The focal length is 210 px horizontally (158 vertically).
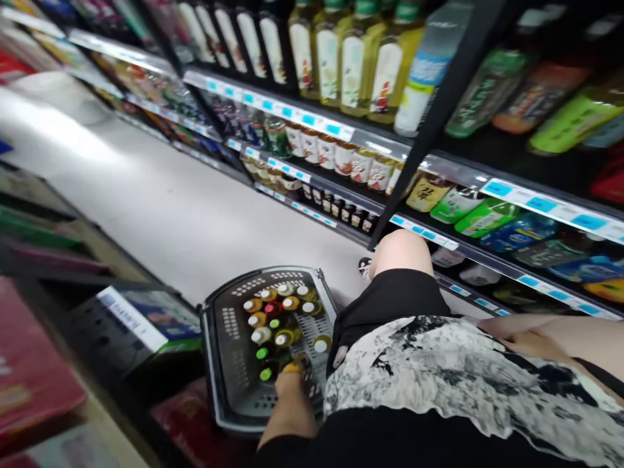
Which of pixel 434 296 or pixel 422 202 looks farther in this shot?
pixel 422 202

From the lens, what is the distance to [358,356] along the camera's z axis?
36.4 centimetres

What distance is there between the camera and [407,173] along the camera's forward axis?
45.7cm

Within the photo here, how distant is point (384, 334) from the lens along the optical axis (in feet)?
1.264

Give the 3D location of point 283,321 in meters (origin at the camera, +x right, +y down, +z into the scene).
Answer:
(-0.094, 0.423, 0.779)

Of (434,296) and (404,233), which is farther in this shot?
(404,233)

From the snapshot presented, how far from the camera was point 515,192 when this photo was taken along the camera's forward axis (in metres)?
0.334

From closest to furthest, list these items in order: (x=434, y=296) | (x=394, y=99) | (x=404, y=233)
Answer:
1. (x=394, y=99)
2. (x=434, y=296)
3. (x=404, y=233)

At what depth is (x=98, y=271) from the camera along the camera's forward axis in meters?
1.082

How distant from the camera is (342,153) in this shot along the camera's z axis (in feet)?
2.138

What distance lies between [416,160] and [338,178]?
1.211 feet

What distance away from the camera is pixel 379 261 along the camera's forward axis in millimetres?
536

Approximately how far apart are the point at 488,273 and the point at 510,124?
25.50 inches

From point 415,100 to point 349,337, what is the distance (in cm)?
64.6

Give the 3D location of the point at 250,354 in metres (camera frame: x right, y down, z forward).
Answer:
(-0.196, 0.536, 0.738)

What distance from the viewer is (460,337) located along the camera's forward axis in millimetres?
320

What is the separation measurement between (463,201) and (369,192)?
0.295 metres

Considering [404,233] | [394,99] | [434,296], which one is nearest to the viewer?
[394,99]

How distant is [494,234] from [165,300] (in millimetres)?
1199

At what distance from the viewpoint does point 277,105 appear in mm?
558

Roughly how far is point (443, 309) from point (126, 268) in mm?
1331

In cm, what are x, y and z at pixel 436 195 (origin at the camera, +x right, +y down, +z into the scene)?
(36.1, -14.7, 54.6)
